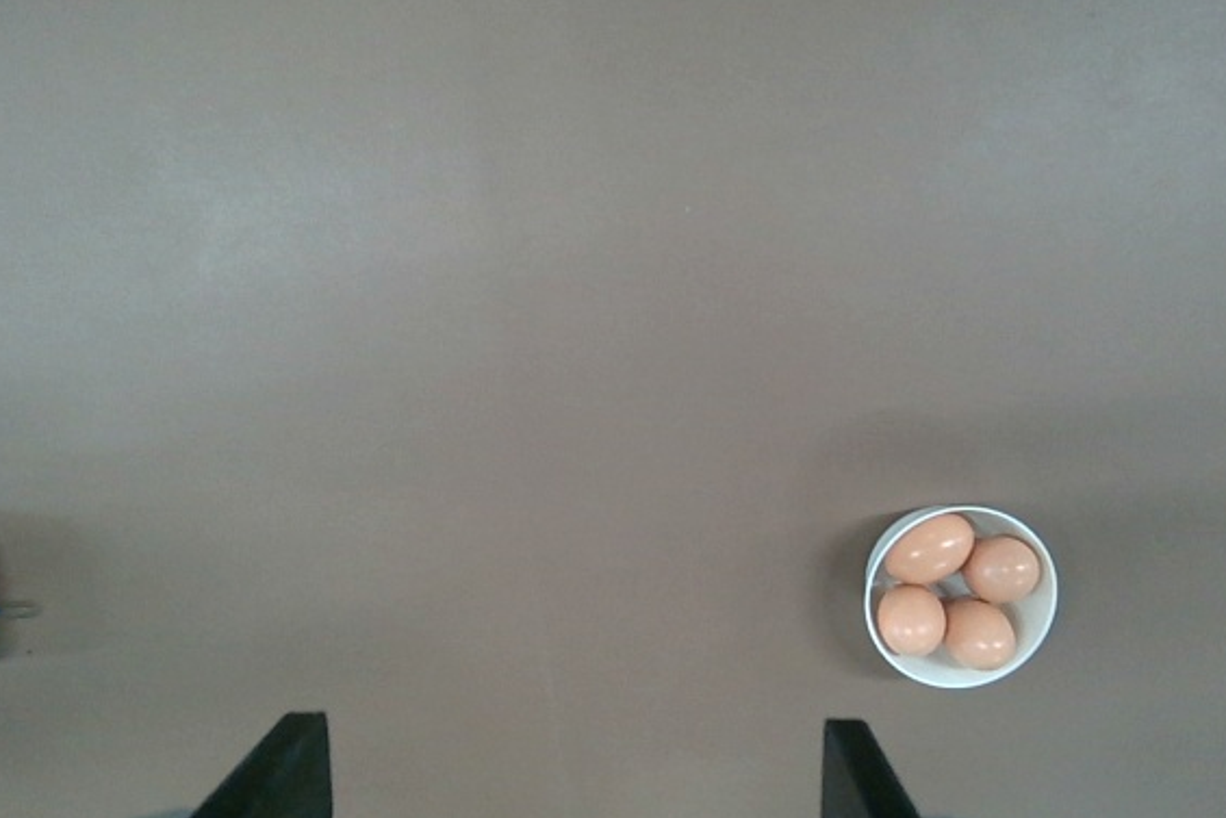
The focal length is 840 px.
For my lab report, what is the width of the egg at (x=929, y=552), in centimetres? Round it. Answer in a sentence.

From the image, the width of the egg at (x=929, y=552) is estimated at 4 cm.

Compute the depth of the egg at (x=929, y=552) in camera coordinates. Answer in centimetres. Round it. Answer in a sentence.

The egg at (x=929, y=552) appears at a camera distance of 52 cm.

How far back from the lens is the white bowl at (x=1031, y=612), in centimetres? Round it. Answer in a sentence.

Along the camera's viewing axis, the white bowl at (x=1031, y=612) is 53 cm out.

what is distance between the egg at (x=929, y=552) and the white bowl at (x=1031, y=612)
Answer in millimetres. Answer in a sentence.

Measured in 3D, the distance from the egg at (x=929, y=552) to the white bowl at (x=1031, y=612) is 82 mm.

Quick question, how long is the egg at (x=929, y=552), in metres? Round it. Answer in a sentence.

The length of the egg at (x=929, y=552) is about 0.06 m.

